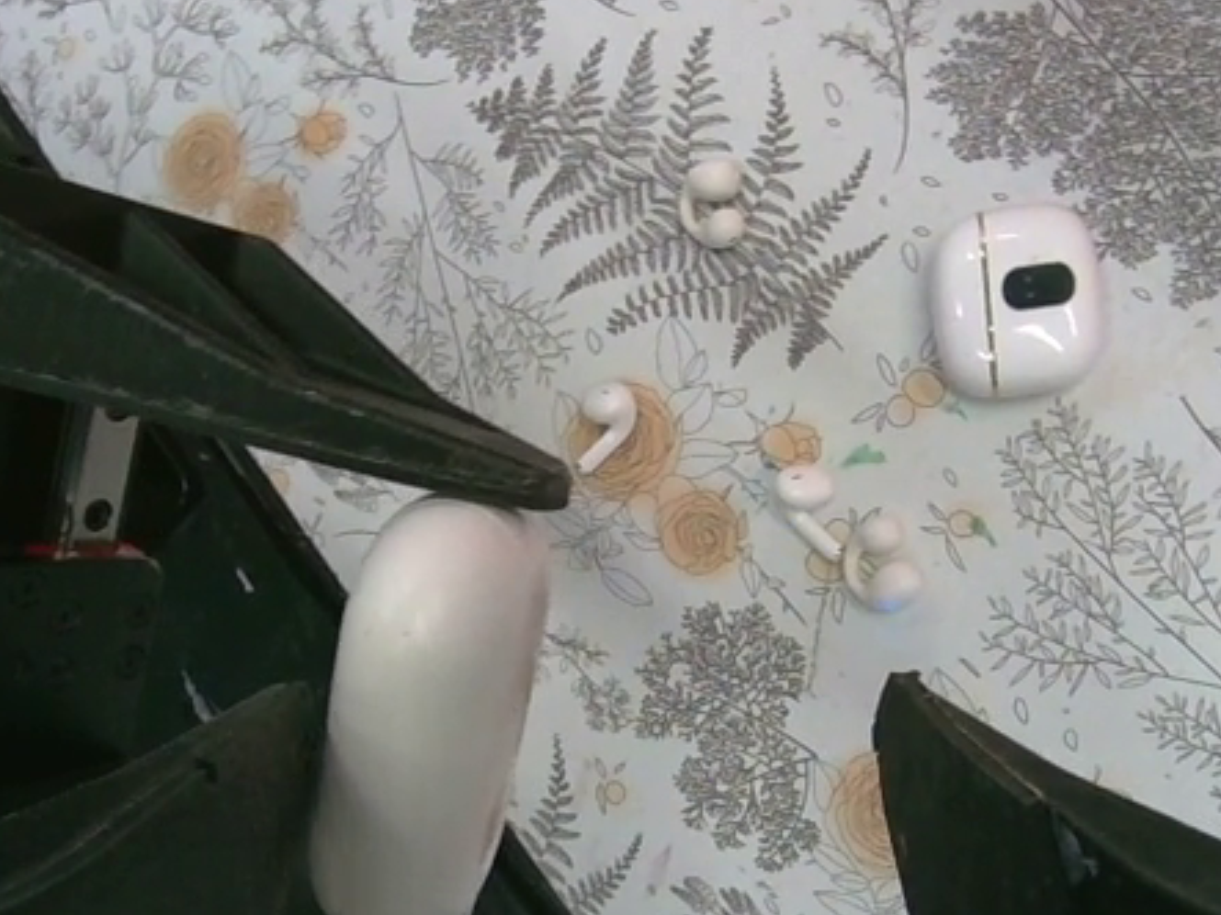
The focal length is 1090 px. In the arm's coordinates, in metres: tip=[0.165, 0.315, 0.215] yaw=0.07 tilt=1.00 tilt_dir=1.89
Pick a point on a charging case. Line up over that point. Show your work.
Charging case: pixel (1018, 307)
Going straight down, the gripper lands at: (835, 681)
Offset right in the image ≈ 0.055 m
Offset up in the image ≈ 0.104 m
Image right, in the arm's axes = (cos(yaw), sin(yaw)) = (cos(0.07), sin(0.07)) = (0.998, 0.070)
Image up, in the arm's axes = (-sin(yaw), cos(yaw)) = (-0.070, 0.998)
Move = offset right × image right + offset up × image up = 0.055 × (0.998, 0.070) + 0.104 × (-0.070, 0.998) = (0.048, 0.108) m
Goal = tip + move = (0.165, 0.315) + (0.048, 0.108) = (0.213, 0.423) m
Distance to move = √(0.048² + 0.108²) = 0.118 m
Lined up to begin with (within 0.02 m)? 0.118 ≥ 0.02, so no
